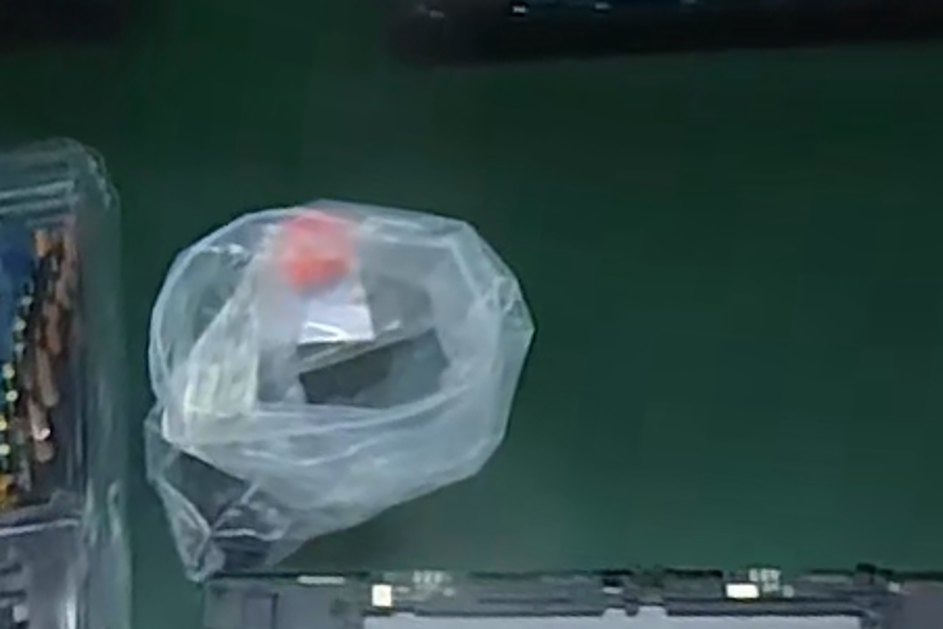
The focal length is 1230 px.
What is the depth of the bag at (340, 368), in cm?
35.7
